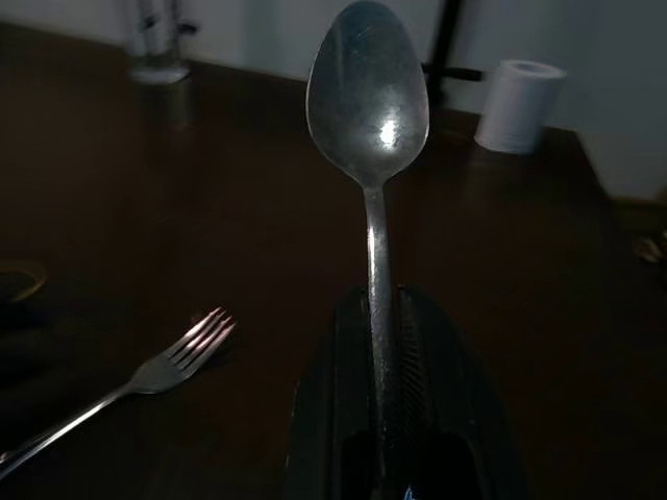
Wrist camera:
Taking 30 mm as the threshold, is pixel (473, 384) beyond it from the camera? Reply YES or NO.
YES
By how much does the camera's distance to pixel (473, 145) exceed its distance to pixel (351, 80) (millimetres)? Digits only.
384
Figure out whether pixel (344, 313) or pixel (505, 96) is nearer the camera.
pixel (344, 313)
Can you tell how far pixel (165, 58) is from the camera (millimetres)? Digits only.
570
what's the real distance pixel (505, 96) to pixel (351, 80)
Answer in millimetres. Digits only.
423
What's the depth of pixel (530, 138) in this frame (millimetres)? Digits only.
492
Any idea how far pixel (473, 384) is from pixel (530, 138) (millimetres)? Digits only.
489
